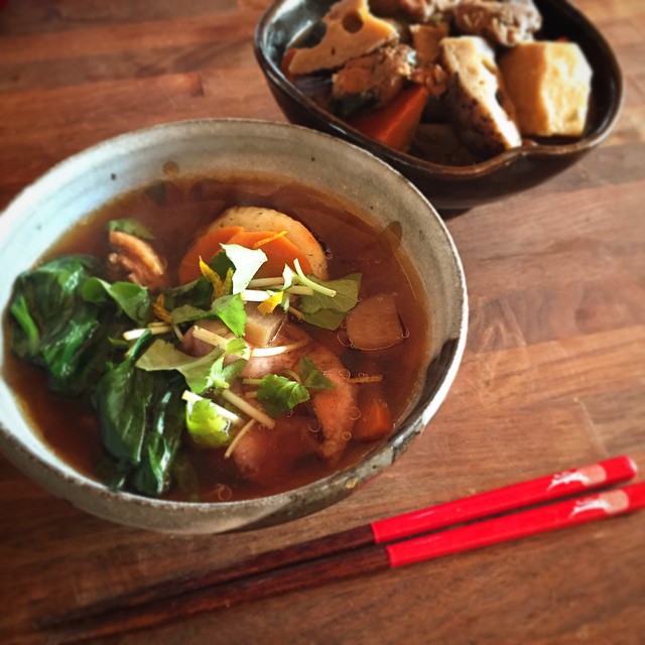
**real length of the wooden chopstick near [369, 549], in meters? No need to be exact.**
The estimate for the length of the wooden chopstick near [369, 549] is 0.20m.

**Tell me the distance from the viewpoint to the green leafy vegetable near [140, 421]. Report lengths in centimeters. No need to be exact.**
Measured from the camera, the green leafy vegetable near [140, 421] is 30cm away.

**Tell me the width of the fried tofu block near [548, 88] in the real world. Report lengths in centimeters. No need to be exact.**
Edge to edge, the fried tofu block near [548, 88] spans 3cm.

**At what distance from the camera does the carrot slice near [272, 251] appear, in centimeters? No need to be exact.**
Measured from the camera, the carrot slice near [272, 251] is 33cm away.

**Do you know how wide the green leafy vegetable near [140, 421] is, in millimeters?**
In reality, the green leafy vegetable near [140, 421] is 24mm wide.

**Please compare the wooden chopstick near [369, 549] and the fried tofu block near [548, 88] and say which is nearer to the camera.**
Of the wooden chopstick near [369, 549] and the fried tofu block near [548, 88], nearest the camera position is the wooden chopstick.

